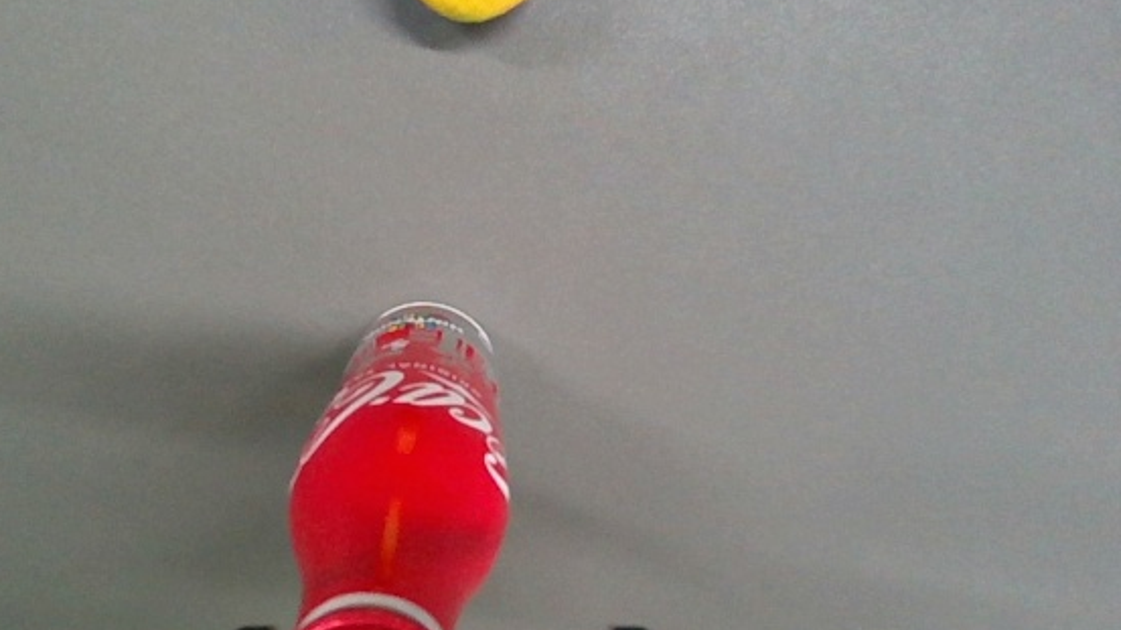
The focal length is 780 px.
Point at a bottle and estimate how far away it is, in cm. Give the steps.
Pixel: (398, 505)
Edges: (292, 534), (480, 585)
Span in the image = √((480 - 292)² + (585 - 534)²) = 195 px
Actual span ≈ 4.0 cm
Distance = focal length × actual span / span in the image = 780 × 4.0 / 195 = 16.0 cm
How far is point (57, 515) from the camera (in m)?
0.297
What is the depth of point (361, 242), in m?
0.269
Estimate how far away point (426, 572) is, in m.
0.139
